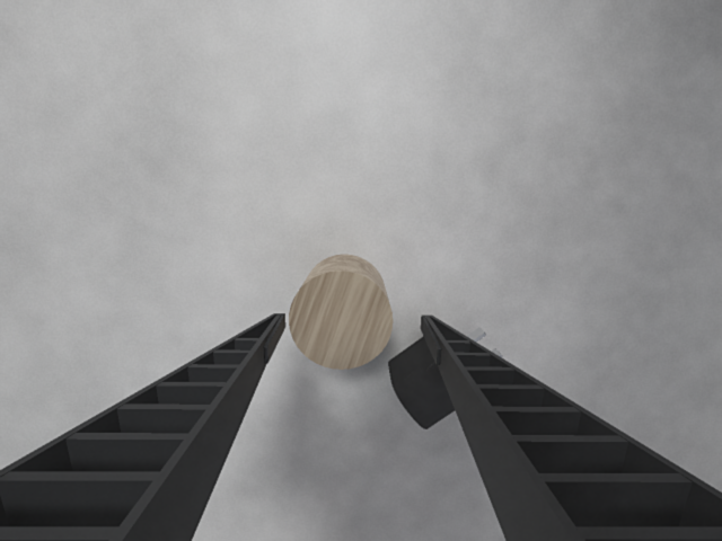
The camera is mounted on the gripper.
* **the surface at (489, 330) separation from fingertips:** 8.1 cm
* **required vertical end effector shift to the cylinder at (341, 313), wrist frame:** 0.2 cm up
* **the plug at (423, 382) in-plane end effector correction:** 2.9 cm right and 2.8 cm down
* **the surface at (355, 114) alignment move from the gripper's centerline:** 0.1 cm right and 8.0 cm up
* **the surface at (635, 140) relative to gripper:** 12.7 cm right, 7.0 cm up and 4.0 cm forward
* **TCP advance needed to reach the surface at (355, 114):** 4.2 cm
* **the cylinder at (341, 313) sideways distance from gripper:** 0.5 cm left
